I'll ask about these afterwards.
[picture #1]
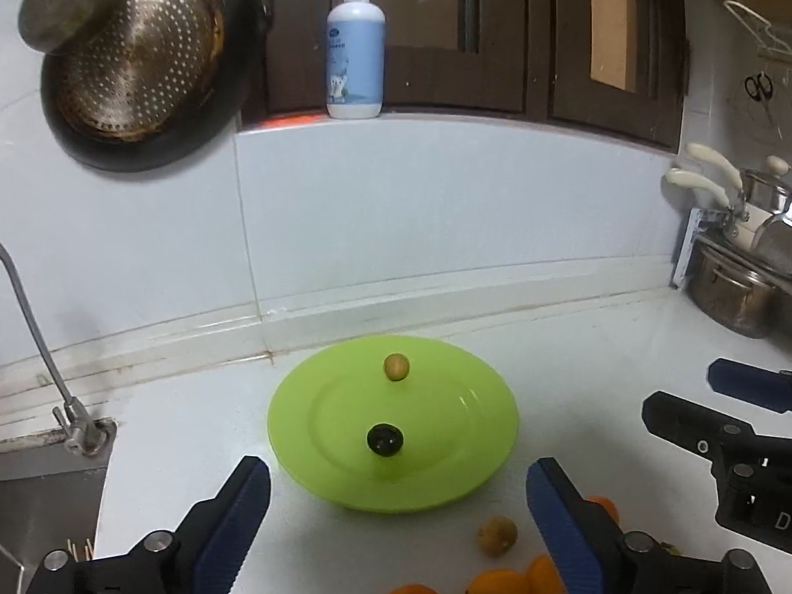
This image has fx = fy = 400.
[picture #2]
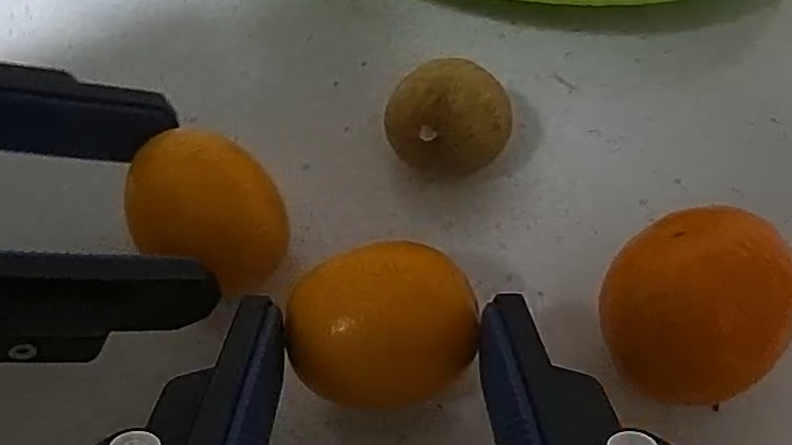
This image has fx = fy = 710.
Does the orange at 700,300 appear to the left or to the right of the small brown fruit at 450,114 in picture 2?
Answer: Right
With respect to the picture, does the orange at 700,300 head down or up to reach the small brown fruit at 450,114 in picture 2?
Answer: Up
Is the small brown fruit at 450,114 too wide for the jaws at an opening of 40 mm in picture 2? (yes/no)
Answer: No
